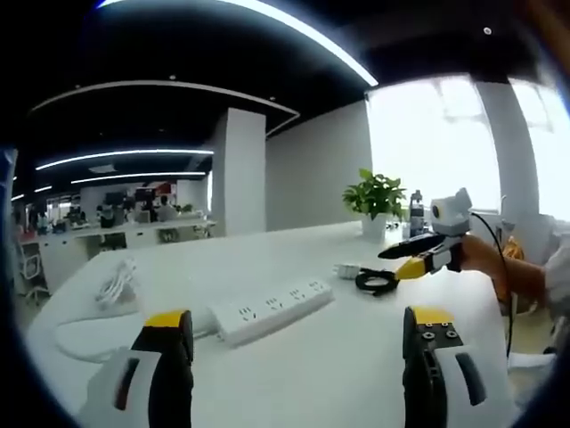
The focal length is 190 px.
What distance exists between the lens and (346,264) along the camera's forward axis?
0.409 meters

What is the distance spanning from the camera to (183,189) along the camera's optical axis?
435.1cm

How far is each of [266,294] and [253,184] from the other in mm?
3265

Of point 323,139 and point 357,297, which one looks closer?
point 357,297

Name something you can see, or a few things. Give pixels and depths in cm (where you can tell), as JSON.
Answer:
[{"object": "power strip", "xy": [272, 308], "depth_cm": 24.5}, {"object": "charger", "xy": [350, 269], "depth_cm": 40.4}, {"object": "white bench", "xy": [338, 366], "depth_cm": 15.8}, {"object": "black coiled cable", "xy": [377, 283]}]

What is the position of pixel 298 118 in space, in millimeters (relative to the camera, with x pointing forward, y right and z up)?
(3251, 101, 2057)

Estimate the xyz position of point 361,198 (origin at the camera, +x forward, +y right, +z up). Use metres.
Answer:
(0.979, 0.369, 0.141)

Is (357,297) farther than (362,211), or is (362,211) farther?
(362,211)

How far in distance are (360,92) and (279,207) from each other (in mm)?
2715

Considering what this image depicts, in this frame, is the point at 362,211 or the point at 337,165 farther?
the point at 337,165

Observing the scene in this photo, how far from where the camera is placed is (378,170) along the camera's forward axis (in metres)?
2.275

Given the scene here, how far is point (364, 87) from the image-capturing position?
7.109 feet

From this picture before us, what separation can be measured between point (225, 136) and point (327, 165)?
5.966 feet

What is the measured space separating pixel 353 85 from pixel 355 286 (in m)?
3.036

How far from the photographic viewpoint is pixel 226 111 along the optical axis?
2.881 m

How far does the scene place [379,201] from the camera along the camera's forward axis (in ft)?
2.917

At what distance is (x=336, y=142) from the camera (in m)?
2.744

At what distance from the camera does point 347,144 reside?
101.86 inches
